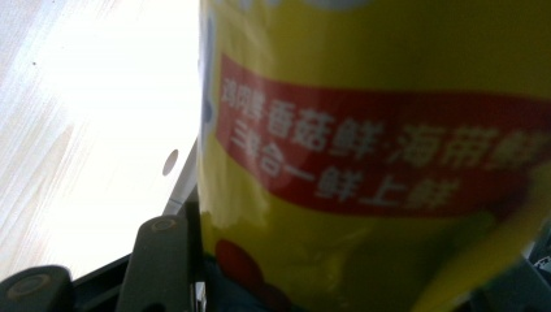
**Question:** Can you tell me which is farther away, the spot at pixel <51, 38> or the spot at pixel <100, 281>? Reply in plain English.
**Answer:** For the spot at pixel <51, 38> versus the spot at pixel <100, 281>, the deeper object is the spot at pixel <51, 38>.

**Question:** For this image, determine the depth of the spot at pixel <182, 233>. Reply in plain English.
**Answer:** The camera is separated from the spot at pixel <182, 233> by 3.0 in.

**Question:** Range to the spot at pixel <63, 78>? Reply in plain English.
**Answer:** Seen from the camera, the spot at pixel <63, 78> lies at a depth of 7.5 in.

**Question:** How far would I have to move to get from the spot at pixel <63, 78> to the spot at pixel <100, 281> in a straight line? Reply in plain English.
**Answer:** Between the spot at pixel <63, 78> and the spot at pixel <100, 281>, the distance is 7.0 in.

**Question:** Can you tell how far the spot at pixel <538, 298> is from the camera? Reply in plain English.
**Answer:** The spot at pixel <538, 298> is at a depth of 2.2 in.

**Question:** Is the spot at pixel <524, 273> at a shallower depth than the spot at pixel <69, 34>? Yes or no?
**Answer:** Yes

